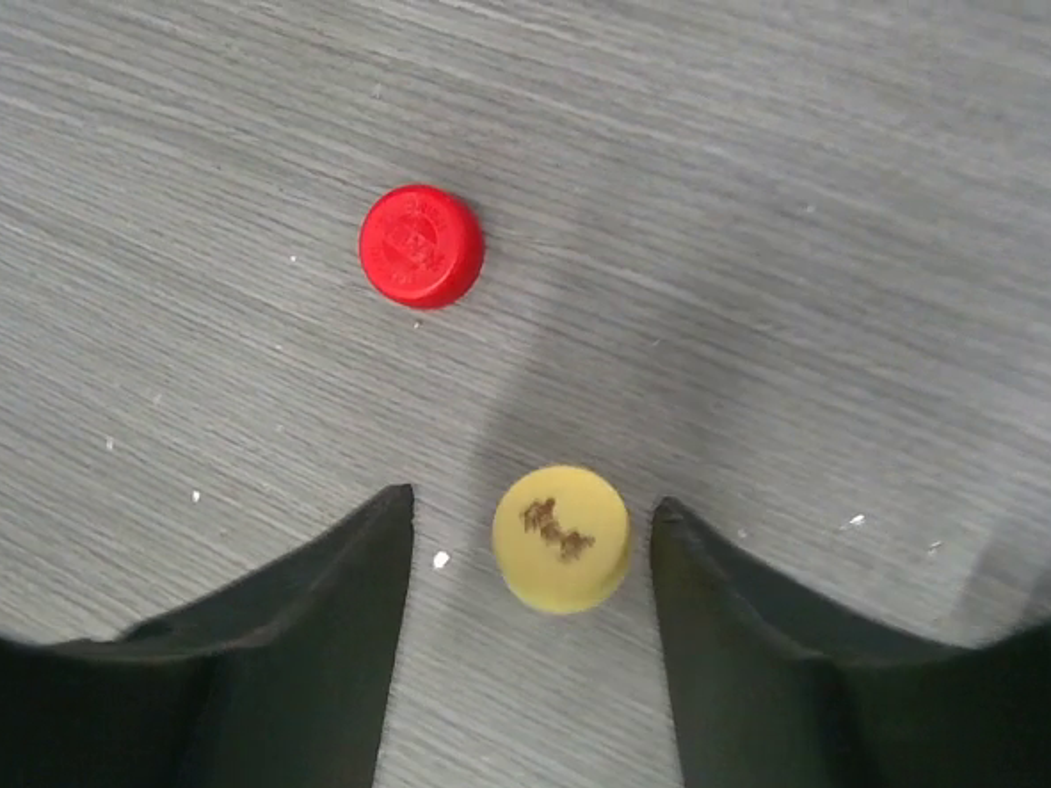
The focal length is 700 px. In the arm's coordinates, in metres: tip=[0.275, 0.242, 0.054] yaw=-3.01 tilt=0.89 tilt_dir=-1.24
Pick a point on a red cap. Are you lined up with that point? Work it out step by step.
Red cap: pixel (422, 241)
Going straight down, the gripper lands at: (528, 510)
Offset right in the image ~ -0.035 m
Offset up in the image ~ 0.065 m
Image right, in the arm's axes = (cos(yaw), sin(yaw)) = (cos(-3.01), sin(-3.01)) = (-0.991, -0.131)
Image up, in the arm's axes = (-sin(yaw), cos(yaw)) = (0.131, -0.991)
Move = offset right * image right + offset up * image up = -0.035 * (-0.991, -0.131) + 0.065 * (0.131, -0.991) = (0.043, -0.060) m
Target = tip + move = (0.275, 0.242) + (0.043, -0.060) = (0.318, 0.182) m
Length of the move = sqrt(0.043**2 + (-0.060)**2) = 0.074 m
Lined up (within 0.02 m)? 0.074 >= 0.02, so no
